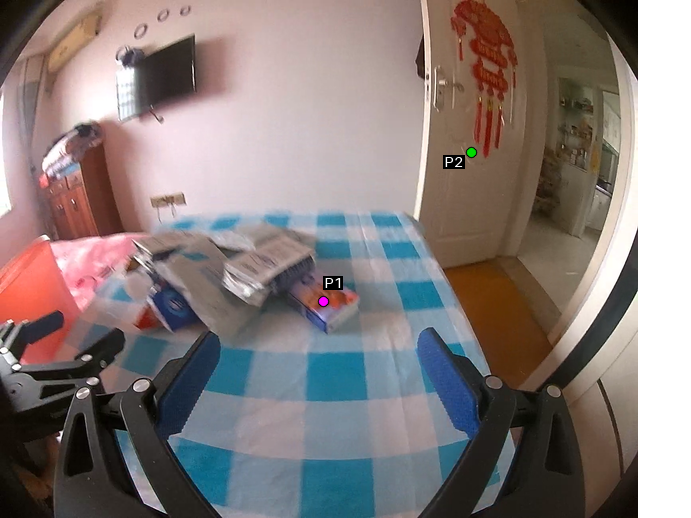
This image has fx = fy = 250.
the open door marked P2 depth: 947 mm
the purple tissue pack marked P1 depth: 265 mm
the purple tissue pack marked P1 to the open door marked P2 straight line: 1158 mm
